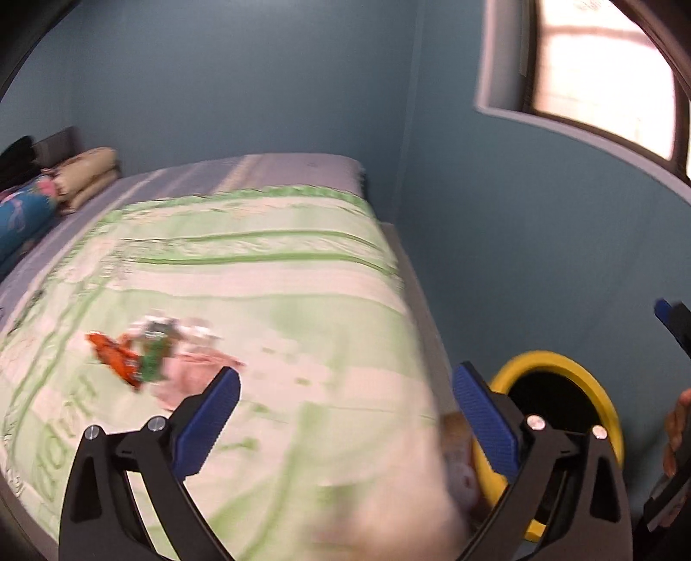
- how far away is the surface at (x=226, y=281) from the camera in this shot
(in metres)
- Around 0.427 metres.
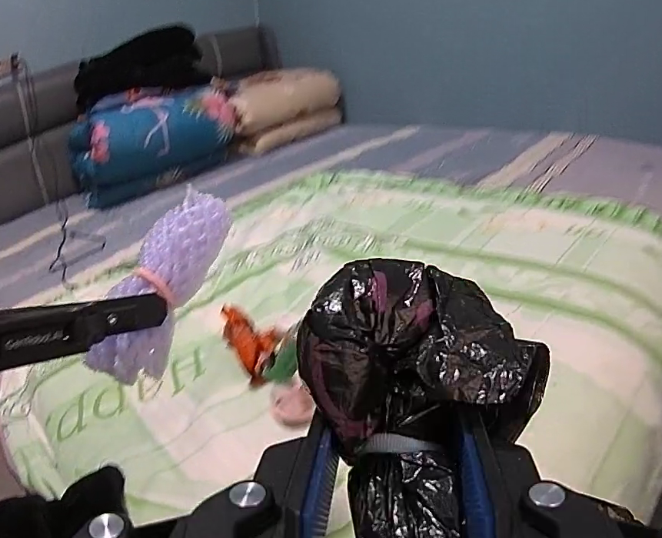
- how far away is the surface at (x=270, y=121) from the camera in this shot
(in metres)
- Around 1.976 metres.
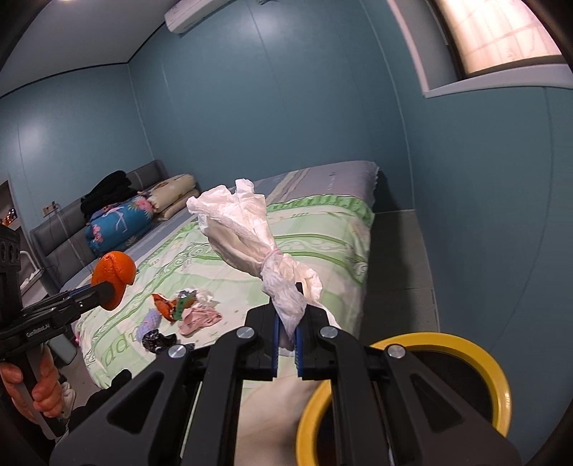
- how far away is the surface at (x=230, y=376) from the camera in this shot
(in metres)
- Around 0.054 metres.
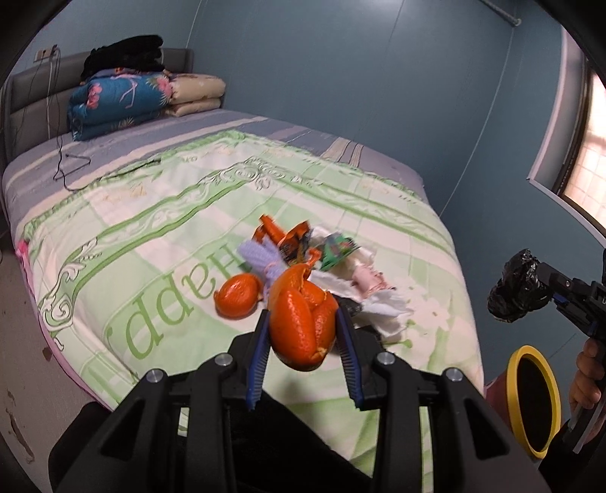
- how far away is the surface at (x=157, y=241) from the camera in this shot
(in metres)
- Around 0.332 metres.
